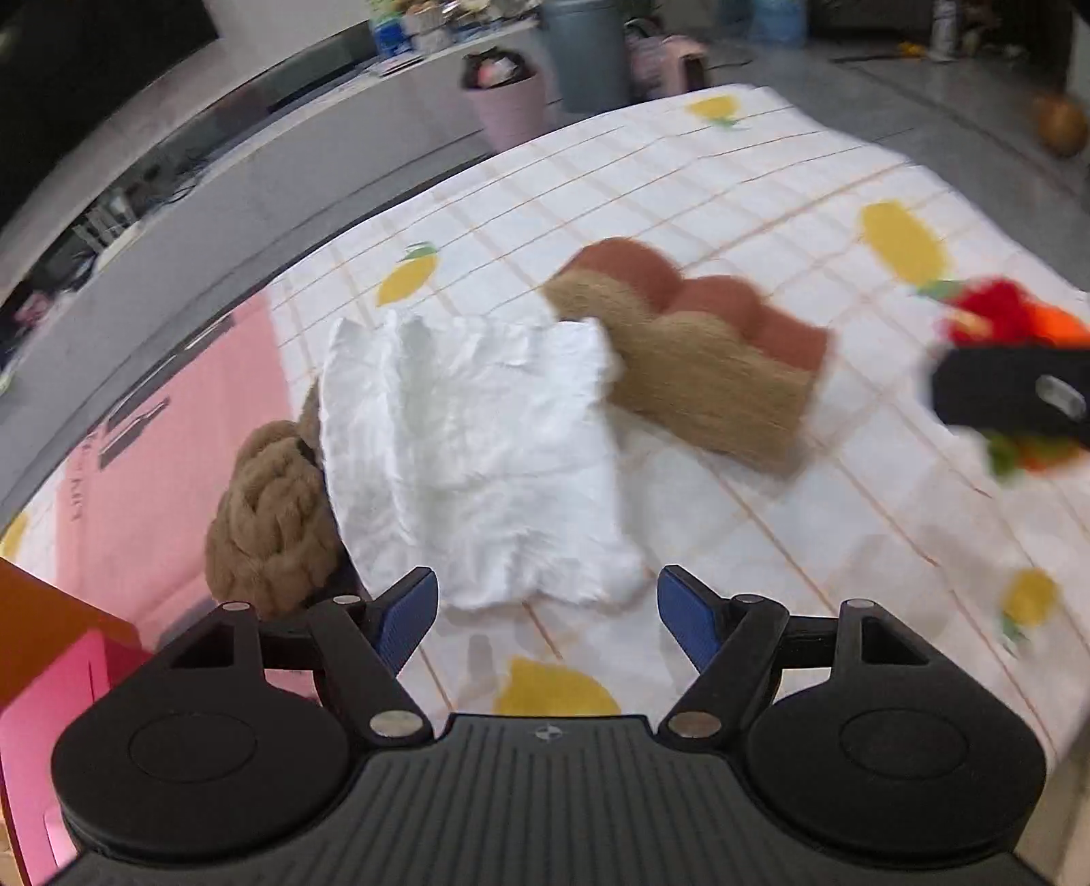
Q1. If the image were cropped to keep only x < width / 2, would the brown toast-shaped plush be cut out?
Options: no | yes
A1. yes

Q2. If the robot shifts sideways to the camera's left, does it go toward or away from the brown toast-shaped plush?
Options: toward | away from
A2. away from

